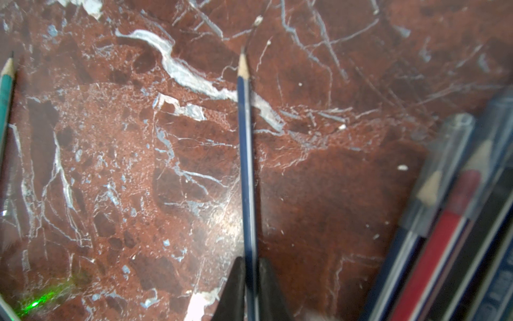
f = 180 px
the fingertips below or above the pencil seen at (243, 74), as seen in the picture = below
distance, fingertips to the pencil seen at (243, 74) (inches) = 3.7
